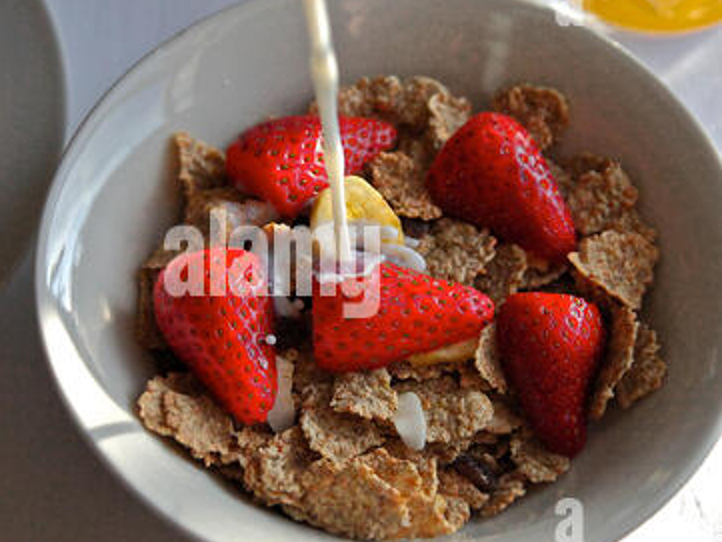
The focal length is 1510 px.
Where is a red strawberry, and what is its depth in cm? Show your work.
Position in the image: (395, 319)
Endpoints: (313, 333), (491, 303)
Span in the image = sqrt((491 - 313)^2 + (333 - 303)^2) = 181 px
True span ≈ 3.9 cm
Depth = focal length * true span / span in the image = 1510 * 3.9 / 181 = 32.5 cm
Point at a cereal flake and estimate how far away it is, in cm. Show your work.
Position in the image: (615, 359)
Endpoints: (597, 419), (629, 309)
Span in the image = sqrt((629 - 597)^2 + (419 - 309)^2) = 115 px
True span ≈ 2.5 cm
Depth = focal length * true span / span in the image = 1510 * 2.5 / 115 = 32.8 cm
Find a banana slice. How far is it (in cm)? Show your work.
Position in the image: (359, 209)
Endpoints: (317, 199), (399, 219)
Span in the image = sqrt((399 - 317)^2 + (219 - 199)^2) = 84 px
True span ≈ 1.9 cm
Depth = focal length * true span / span in the image = 1510 * 1.9 / 84 = 34.2 cm
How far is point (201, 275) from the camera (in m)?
0.326
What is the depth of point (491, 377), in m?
0.331
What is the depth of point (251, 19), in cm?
35.4
